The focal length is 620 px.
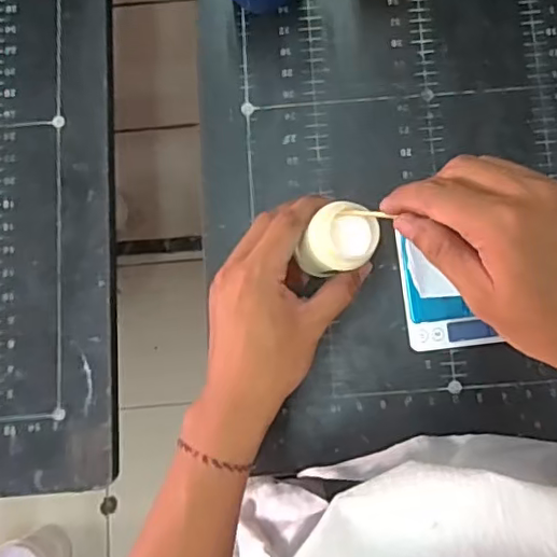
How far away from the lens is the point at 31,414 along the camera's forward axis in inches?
21.92

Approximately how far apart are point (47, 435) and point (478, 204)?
1.401ft

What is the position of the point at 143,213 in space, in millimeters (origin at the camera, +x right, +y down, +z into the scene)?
(-293, -149, 1407)

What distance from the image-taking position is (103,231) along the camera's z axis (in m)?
0.554

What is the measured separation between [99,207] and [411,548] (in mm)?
371

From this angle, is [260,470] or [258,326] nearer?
[258,326]

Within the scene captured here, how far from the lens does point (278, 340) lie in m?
0.396

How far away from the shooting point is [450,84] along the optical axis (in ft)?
1.690

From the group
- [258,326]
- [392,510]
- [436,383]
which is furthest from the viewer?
[436,383]

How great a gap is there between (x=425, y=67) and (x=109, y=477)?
434 millimetres

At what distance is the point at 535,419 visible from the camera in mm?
497

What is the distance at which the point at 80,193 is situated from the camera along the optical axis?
0.554 metres

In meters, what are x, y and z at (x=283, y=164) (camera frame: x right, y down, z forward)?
(0.005, -0.100, 0.533)

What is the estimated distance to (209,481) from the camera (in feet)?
1.255

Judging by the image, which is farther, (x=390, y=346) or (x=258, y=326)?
(x=390, y=346)

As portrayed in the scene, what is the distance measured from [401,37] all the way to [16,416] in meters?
0.456

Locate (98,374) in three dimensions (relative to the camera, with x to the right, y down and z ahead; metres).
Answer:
(-0.146, 0.075, 0.550)

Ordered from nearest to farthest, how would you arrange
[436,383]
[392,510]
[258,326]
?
[392,510], [258,326], [436,383]

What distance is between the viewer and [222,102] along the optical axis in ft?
1.761

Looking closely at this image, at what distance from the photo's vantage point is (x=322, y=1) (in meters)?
0.526

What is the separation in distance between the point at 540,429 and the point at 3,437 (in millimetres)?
436

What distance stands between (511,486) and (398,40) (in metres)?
0.370

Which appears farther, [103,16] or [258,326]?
[103,16]
